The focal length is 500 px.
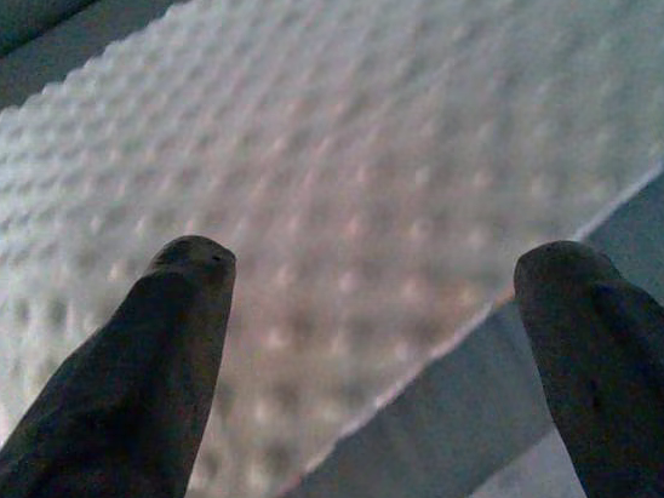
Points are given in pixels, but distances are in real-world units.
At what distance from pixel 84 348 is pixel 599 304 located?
0.241 ft

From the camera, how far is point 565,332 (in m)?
0.08

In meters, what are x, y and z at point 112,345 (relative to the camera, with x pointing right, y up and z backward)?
(-0.029, -0.013, -0.064)

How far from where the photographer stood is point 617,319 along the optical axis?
0.224 feet

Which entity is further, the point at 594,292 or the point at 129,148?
the point at 129,148

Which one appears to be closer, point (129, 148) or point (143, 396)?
point (143, 396)

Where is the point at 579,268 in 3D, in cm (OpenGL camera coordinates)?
(4.3, -0.3, -8.4)

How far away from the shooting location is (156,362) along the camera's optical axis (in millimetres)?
63

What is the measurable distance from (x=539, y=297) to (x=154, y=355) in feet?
0.23

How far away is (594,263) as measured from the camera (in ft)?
0.28

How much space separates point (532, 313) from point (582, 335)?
22 millimetres

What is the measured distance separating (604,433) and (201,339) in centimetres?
6.1

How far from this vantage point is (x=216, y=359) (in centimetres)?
9.1

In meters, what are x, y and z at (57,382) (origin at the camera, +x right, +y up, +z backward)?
(-0.035, -0.017, -0.062)

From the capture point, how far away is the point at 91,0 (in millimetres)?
442

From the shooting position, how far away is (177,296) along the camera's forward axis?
7.4cm

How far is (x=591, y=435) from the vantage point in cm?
7.2

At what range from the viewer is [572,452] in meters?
0.08

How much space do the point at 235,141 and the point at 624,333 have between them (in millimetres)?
144
